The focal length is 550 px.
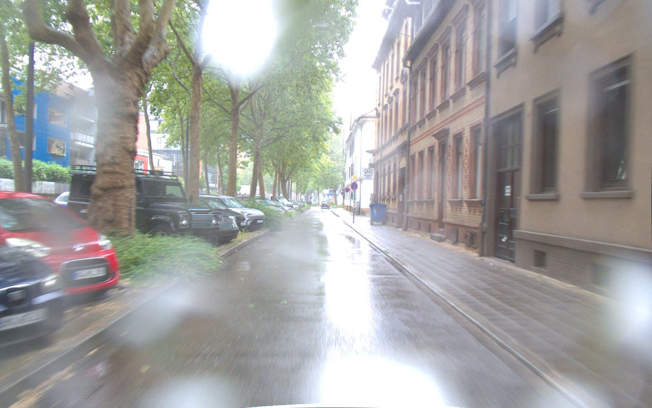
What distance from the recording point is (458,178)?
731 inches

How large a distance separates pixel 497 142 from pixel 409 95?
43.5 ft

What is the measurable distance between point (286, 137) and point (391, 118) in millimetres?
13744

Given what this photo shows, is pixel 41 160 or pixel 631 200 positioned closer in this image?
pixel 631 200

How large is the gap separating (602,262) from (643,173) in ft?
5.34

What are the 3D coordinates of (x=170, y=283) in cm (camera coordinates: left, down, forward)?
(267, 131, 911)

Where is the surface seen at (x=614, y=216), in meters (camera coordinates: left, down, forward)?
(-4.40, 0.23, 8.52)

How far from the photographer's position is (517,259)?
13.0 m

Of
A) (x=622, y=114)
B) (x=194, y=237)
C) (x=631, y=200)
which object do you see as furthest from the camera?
(x=194, y=237)

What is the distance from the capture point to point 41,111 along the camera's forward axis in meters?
50.7

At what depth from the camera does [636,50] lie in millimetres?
8036

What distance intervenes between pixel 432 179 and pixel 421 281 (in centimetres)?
1230

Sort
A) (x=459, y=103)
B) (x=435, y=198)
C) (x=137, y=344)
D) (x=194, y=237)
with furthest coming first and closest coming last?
(x=435, y=198), (x=459, y=103), (x=194, y=237), (x=137, y=344)

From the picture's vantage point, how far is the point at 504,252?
46.3ft

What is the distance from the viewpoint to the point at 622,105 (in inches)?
353

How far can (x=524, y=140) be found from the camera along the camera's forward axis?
12216 mm

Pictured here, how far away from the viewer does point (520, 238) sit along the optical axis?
12220 mm

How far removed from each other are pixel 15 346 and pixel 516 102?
11.3 meters

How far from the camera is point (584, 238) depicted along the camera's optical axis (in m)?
9.48

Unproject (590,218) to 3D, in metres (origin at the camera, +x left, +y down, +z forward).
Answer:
(-4.39, 0.29, 9.30)

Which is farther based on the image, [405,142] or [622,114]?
[405,142]

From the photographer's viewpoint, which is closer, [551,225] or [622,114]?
[622,114]

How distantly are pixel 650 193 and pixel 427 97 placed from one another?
16.4 meters
